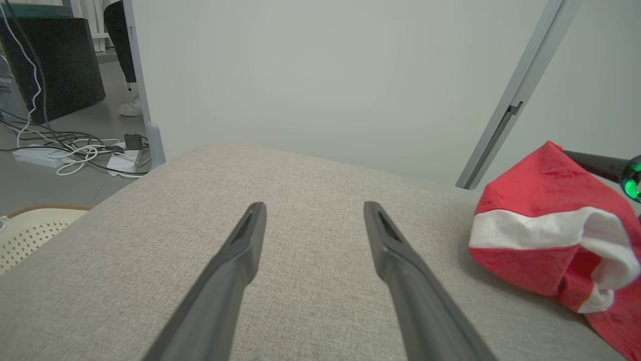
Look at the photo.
Along the viewing direction, how far away is the surface at (291, 61) (centimetres)? Tell me briefly.
Answer:
Depth: 63.4 centimeters.
The surface at (82, 340) — depth (centimetres)? Tell me briefly.
Answer:
About 15.7 centimeters from the camera.
Which object lies further away from the lens, the surface at (217, 310) or the surface at (534, 202)? Answer in a sentence.
Answer:
The surface at (534, 202) lies farther out.
distance from camera to the surface at (524, 34) (centimetres)? Tell me briefly.
Answer:
Roughly 53.1 centimeters from the viewpoint.
Range to the surface at (350, 162) (centimetres)? Tell me briefly.
Answer:
74.4 centimeters or so.
Depth of the surface at (555, 44) from the viewer (centimetres)? Answer in a sentence.
Answer:
Its depth is about 53.4 centimeters.
